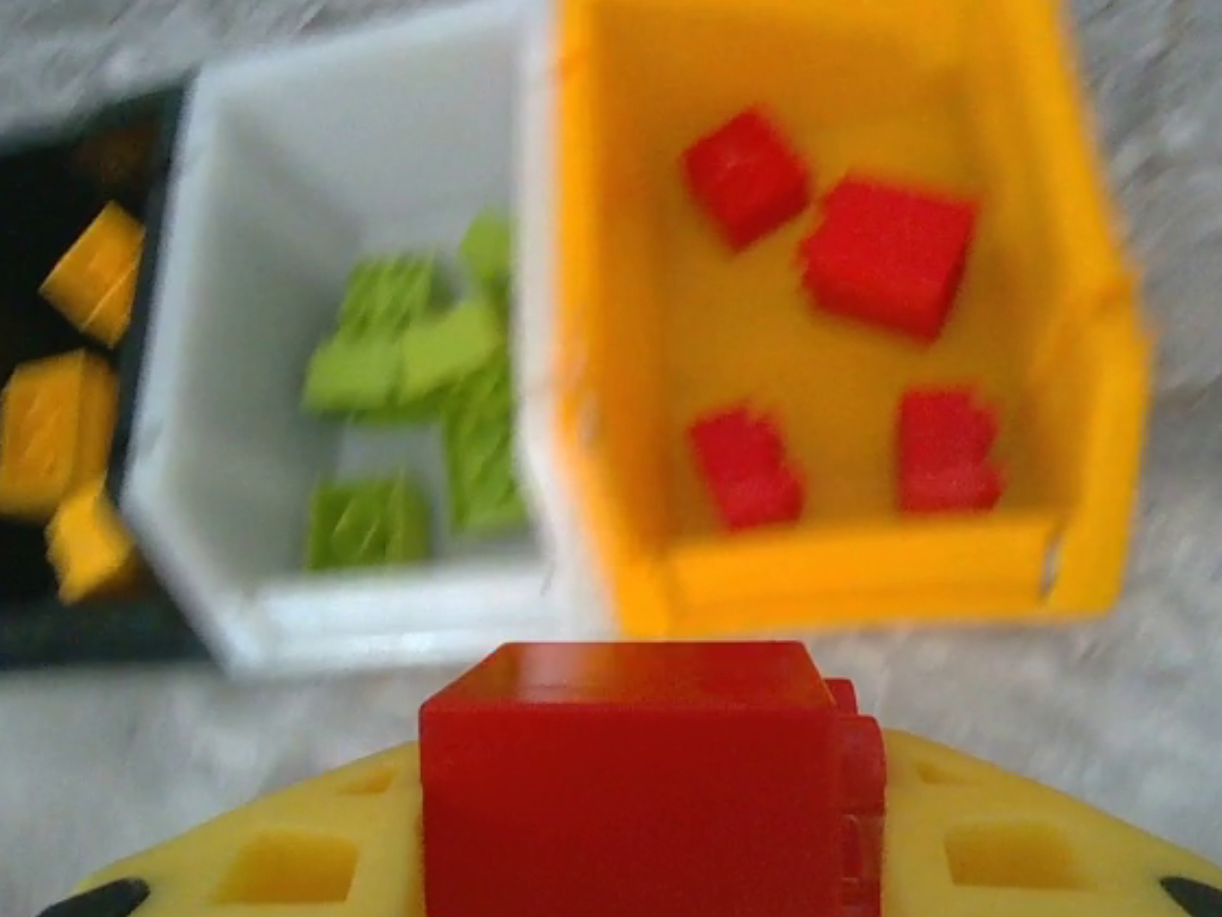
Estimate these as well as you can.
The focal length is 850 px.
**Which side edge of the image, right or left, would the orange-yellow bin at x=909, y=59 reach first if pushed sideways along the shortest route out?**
Right.

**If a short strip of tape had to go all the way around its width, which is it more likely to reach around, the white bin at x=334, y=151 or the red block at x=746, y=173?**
The red block.

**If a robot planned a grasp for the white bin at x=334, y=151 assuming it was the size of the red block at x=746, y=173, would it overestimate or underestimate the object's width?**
Underestimate.

